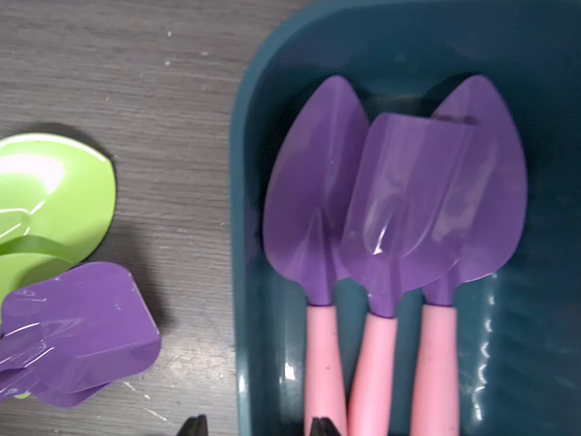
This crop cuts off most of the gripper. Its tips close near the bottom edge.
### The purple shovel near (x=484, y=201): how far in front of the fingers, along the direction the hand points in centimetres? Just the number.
8.8

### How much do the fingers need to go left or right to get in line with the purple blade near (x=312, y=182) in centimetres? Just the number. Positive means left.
-2.2

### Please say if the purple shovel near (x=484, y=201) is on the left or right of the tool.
right

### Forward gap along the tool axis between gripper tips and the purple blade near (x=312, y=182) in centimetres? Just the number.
8.3

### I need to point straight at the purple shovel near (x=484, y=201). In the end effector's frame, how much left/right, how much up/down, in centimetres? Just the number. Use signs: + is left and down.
[-11.0, -4.3]

